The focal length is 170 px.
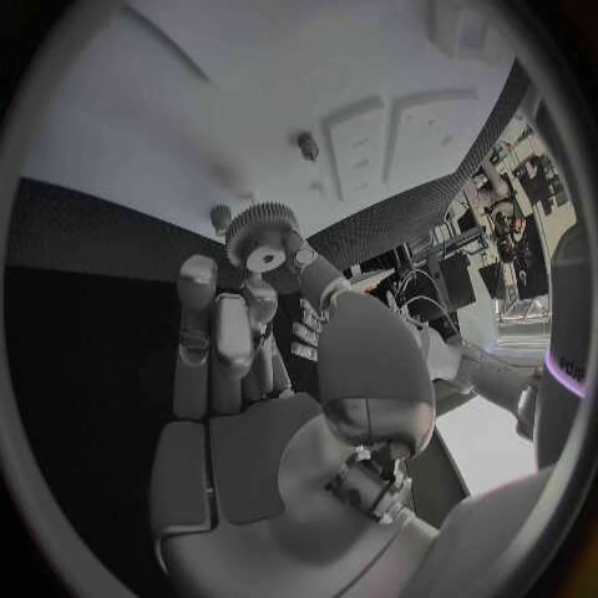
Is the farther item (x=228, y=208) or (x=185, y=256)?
(x=185, y=256)

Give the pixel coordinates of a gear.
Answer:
[262, 239]

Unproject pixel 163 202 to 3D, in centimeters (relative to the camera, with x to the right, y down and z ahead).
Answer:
(-11.6, -6.8, 11.3)

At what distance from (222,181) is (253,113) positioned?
5.7 centimetres

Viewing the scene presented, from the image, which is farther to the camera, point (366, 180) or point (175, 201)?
point (366, 180)

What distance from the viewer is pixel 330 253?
0.422 m

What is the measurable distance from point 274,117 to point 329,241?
266mm

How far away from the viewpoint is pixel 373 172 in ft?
0.536

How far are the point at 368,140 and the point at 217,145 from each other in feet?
0.417

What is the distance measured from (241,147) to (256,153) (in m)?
0.014

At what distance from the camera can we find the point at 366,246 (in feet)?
1.488

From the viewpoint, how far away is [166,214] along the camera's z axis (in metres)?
0.127

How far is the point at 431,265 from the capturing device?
91.6 cm

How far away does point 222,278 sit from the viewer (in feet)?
1.066

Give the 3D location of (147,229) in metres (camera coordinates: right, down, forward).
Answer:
(-0.154, -0.057, 0.130)

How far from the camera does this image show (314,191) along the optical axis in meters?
0.181

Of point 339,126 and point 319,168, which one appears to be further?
point 319,168

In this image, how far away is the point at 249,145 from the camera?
105 millimetres
